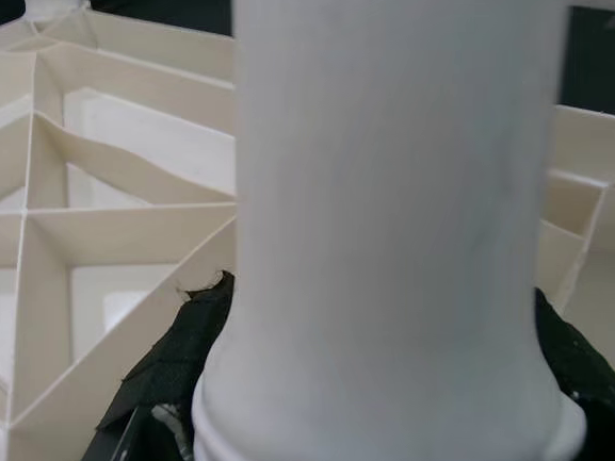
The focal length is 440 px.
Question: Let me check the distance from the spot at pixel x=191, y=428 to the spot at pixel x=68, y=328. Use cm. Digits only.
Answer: 15.0

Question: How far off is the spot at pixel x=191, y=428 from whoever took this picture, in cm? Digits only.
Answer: 6.1

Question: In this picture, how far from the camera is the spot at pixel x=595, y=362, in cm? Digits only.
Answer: 6.5

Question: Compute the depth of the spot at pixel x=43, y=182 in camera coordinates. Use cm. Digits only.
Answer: 23.1

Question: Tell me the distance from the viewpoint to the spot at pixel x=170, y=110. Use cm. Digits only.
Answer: 30.0

